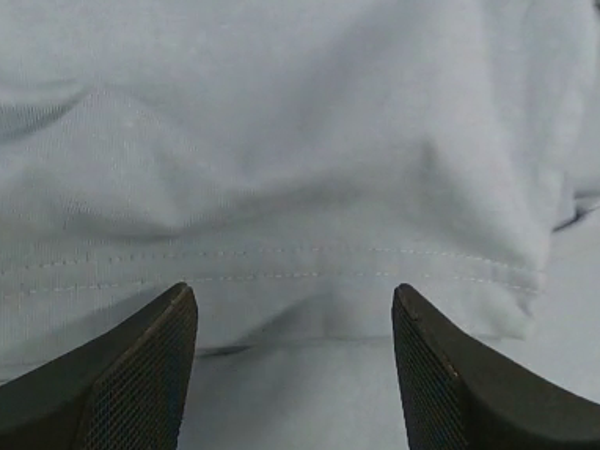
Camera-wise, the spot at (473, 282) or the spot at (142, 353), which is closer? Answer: The spot at (142, 353)
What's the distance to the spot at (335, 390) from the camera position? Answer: Around 0.189 meters
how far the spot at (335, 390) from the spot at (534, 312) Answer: Around 0.074 meters
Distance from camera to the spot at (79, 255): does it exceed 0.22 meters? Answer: No
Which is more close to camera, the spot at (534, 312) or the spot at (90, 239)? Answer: The spot at (90, 239)
